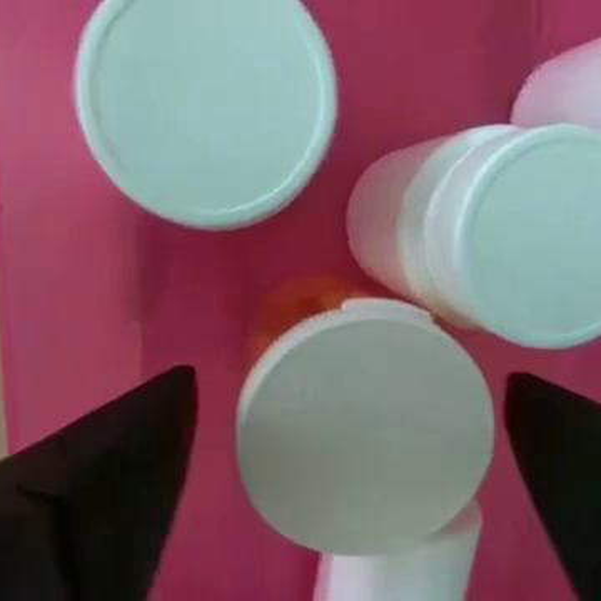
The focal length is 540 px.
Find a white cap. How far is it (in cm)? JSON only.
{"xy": [209, 89], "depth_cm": 7.6}
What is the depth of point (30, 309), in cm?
14.6
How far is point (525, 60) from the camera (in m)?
0.152
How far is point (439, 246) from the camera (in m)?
0.091
